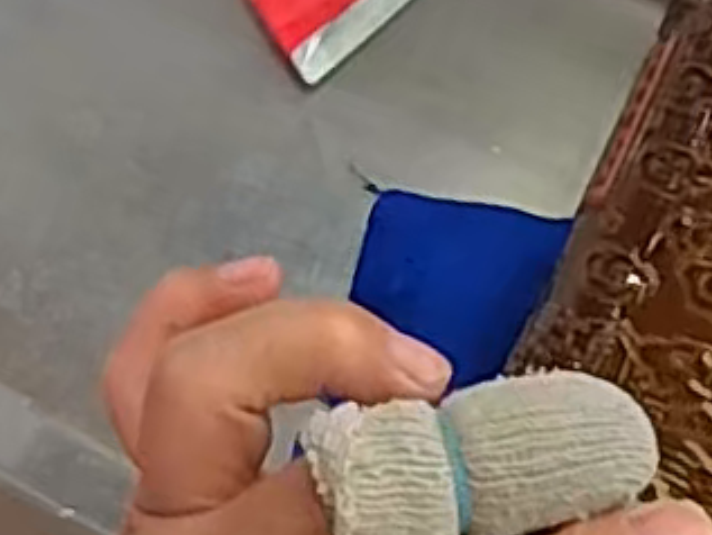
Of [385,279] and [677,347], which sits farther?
[385,279]

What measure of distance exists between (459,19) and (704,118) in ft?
0.540

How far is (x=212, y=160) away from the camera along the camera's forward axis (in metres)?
0.377

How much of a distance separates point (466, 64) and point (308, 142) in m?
0.054

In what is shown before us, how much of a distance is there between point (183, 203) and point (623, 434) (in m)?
0.193

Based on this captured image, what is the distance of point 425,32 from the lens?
1.286 feet

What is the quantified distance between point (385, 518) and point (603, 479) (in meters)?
0.037

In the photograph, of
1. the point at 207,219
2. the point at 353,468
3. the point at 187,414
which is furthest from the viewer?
the point at 207,219

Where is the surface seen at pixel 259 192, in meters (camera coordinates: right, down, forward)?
(-0.028, -0.022, 0.373)

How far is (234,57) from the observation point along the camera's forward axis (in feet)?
1.275

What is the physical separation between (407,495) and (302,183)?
0.188m

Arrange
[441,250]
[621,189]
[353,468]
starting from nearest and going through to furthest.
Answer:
[353,468]
[621,189]
[441,250]

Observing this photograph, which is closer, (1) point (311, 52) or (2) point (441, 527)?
(2) point (441, 527)

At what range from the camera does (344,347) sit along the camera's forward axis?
0.217 m

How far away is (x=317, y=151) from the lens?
37.8 cm

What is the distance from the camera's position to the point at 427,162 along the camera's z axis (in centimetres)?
37.9

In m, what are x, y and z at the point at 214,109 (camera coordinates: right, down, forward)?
(-0.042, -0.047, 0.384)

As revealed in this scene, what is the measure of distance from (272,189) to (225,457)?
0.162 metres

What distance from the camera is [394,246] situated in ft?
1.126

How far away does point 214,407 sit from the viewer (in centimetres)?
21.5

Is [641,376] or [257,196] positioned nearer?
[641,376]

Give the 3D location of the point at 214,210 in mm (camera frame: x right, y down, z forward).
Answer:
(-40, -16, 370)

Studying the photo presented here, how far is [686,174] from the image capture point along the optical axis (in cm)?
23.8
